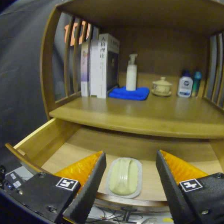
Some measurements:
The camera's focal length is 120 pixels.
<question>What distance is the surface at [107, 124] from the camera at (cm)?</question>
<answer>Roughly 24.8 cm</answer>
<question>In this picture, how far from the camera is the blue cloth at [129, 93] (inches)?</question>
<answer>Roughly 16.2 in</answer>
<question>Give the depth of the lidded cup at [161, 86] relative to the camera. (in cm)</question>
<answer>Roughly 42.0 cm</answer>
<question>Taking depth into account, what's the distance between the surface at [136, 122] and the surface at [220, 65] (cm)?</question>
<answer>Roughly 40.1 cm</answer>
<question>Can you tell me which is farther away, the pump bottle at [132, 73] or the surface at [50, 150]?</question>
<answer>The pump bottle at [132, 73]</answer>
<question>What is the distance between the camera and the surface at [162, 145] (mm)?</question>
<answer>Roughly 326 mm</answer>
